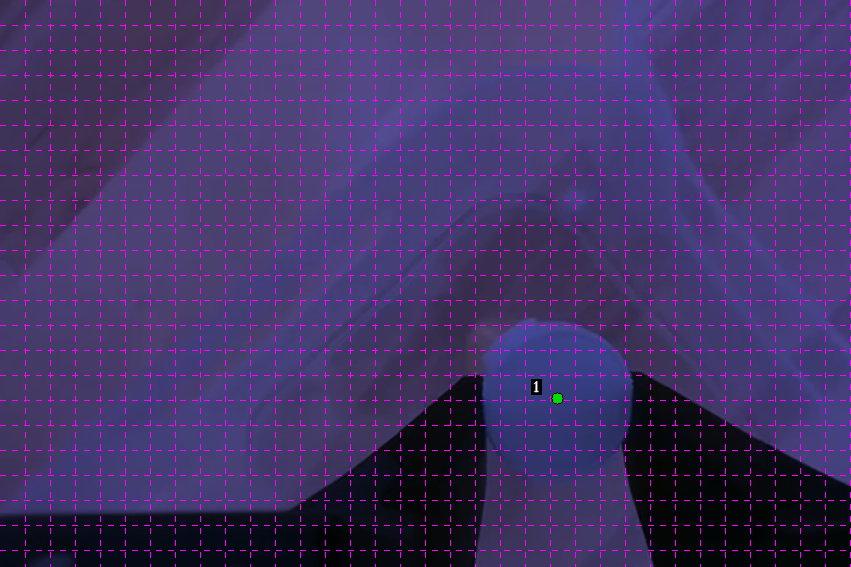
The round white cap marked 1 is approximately 0.025 m in width.
